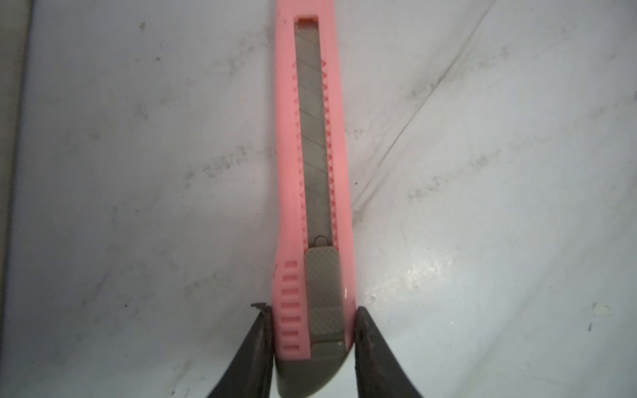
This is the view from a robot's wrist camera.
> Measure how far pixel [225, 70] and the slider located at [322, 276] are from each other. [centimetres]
9 cm
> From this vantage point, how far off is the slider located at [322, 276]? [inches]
3 in
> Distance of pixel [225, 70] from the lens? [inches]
4 in
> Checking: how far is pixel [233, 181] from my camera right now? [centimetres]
10 cm
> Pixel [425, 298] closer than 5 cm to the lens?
nope
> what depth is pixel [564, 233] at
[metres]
0.11 m
